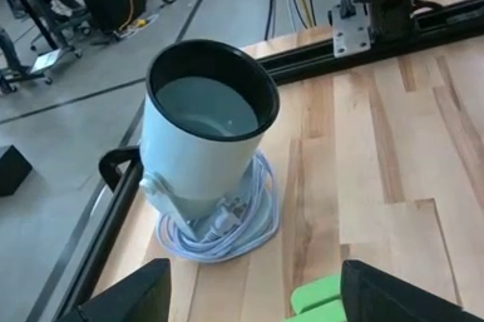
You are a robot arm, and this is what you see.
Depth to the lamp near 211,108, please. Roughly is fine. Don't use digits. Answer: forty-one centimetres
Report the point-to-point distance between the lamp near 211,108 and the light-green eraser block near 322,320. Roughly is fine. Don't use digits. Answer: twenty-two centimetres
If I'm looking through this camera, how far away is the light-green eraser block near 322,320? Roughly is fine. Don't use digits. Answer: thirty-two centimetres
I'm curious how long the lamp near 211,108 is. Roughly is fine. Don't use digits. Answer: twenty-one centimetres
